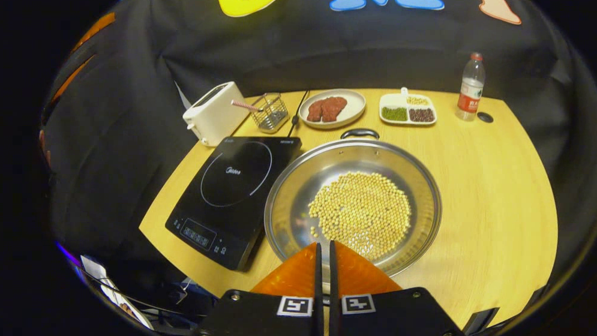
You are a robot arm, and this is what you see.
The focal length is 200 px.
In terms of distance from the camera, by what margin does pixel 348,114 exceed pixel 254,277? Use inches.

Around 9.8 inches.

Is it the case that pixel 278,306 is closer to the camera than pixel 361,197? Reply YES or NO.

YES.

I'd like the distance from the camera to pixel 263,165. Use inches.

Around 16.5 inches.

